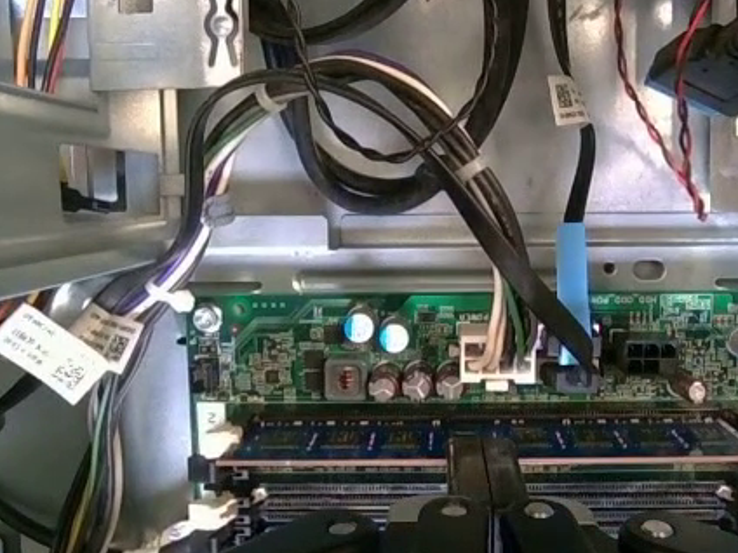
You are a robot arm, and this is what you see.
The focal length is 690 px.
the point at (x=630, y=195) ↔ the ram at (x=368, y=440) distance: 0.100 meters
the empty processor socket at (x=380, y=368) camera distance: No empty processor socket in view
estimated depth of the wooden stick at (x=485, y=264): Wooden stick not visible
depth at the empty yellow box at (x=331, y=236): Not in this picture
